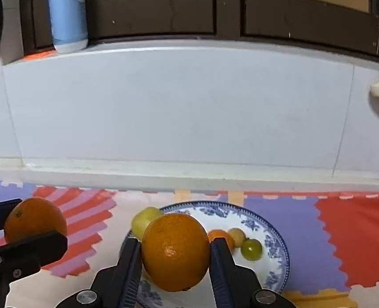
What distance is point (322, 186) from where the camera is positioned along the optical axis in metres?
0.429

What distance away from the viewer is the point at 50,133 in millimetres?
436

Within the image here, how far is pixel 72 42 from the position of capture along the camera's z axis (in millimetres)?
377

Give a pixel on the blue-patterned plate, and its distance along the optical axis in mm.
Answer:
[277,252], 326 mm

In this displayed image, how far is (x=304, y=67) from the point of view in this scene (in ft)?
1.183

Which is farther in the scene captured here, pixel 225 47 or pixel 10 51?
pixel 10 51

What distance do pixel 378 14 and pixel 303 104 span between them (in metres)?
0.253

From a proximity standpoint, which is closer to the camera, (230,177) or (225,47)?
(225,47)

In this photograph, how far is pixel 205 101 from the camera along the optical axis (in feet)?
1.304

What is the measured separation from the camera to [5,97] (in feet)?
1.336

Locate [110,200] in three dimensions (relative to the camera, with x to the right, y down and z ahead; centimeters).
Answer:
(-13.2, 7.8, 44.0)

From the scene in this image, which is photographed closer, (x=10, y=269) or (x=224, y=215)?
(x=10, y=269)

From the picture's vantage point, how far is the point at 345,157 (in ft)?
1.376

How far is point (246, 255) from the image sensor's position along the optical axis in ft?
1.067

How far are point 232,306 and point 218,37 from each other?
416 mm

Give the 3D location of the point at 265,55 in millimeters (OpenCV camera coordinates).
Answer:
(108, -141, 360)

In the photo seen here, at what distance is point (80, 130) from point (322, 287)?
1.420 ft

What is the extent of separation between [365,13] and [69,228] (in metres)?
0.616
